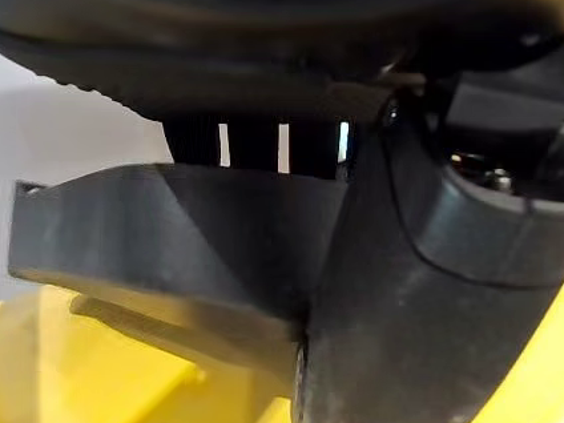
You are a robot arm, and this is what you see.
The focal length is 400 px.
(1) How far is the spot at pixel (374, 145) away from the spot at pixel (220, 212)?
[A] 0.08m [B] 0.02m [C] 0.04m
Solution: C
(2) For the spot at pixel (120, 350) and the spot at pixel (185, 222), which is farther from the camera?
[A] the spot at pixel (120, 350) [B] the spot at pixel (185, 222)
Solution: A
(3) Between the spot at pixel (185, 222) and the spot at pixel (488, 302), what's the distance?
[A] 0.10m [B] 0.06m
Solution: B
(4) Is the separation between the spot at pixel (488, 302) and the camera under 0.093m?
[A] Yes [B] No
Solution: A
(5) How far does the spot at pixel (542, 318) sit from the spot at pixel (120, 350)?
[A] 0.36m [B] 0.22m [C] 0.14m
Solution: C
